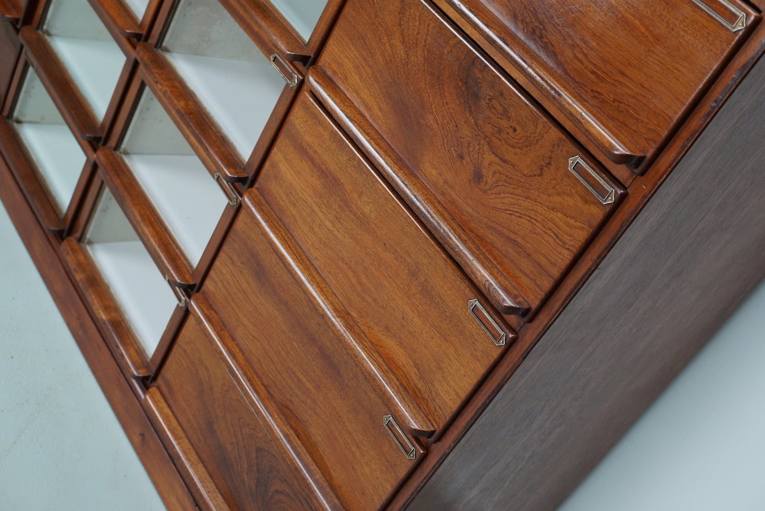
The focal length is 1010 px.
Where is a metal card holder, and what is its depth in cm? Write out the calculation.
Location: (596, 181)
Opposite edges: (570, 158), (613, 202)
Span in the image = √((613 − 570)² + (202 − 158)²) = 62 px
True span ≈ 7.1 cm
Distance from the camera = focal length × true span ÷ span in the image = 1010 × 7.1 ÷ 62 = 115.7 cm
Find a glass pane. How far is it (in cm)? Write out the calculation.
Location: (172, 177)
Opposite edges: (142, 95), (206, 244)
Span in the image = √((206 − 142)² + (244 − 95)²) = 162 px
True span ≈ 30.3 cm
Distance from the camera = focal length × true span ÷ span in the image = 1010 × 30.3 ÷ 162 = 188.9 cm
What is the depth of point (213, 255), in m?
1.661
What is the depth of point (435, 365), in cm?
131.9
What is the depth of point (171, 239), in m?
1.789
